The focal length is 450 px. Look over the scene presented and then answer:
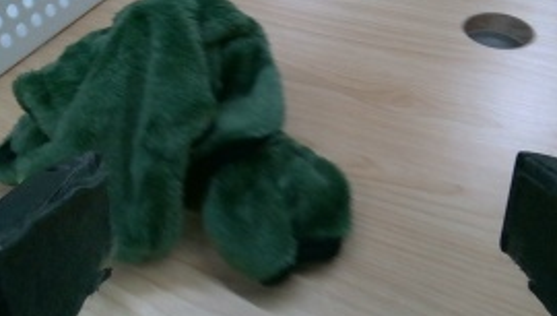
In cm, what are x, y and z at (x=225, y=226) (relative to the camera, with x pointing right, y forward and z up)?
(-2.3, 19.7, -3.0)

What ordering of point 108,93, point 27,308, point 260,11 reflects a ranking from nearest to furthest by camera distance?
point 27,308, point 108,93, point 260,11

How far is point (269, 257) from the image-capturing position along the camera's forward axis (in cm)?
18.8

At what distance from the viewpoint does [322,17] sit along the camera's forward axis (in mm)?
356

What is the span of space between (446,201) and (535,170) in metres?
0.156

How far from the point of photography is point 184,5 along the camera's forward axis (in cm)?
19.7

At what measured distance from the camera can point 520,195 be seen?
0.086 meters

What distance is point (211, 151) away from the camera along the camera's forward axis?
0.697 feet

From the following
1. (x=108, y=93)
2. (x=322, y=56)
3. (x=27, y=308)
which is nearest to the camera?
(x=27, y=308)

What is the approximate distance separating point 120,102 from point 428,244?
0.157 meters

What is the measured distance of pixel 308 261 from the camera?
0.211m

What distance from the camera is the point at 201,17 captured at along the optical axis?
21.2 cm

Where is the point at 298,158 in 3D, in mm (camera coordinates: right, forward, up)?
(9, 218, 0)

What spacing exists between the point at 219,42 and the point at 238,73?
0.017 m

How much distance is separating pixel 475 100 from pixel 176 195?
0.196 m

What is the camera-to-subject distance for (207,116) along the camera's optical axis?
0.654 feet

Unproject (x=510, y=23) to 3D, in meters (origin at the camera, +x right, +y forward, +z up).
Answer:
(0.177, 0.341, 0.102)

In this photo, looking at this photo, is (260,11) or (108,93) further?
(260,11)

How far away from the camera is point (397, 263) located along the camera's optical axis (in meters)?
0.211

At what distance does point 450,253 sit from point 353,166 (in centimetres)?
6.8

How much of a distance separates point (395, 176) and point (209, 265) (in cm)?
10.9

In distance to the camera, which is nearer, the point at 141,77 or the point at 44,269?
the point at 44,269
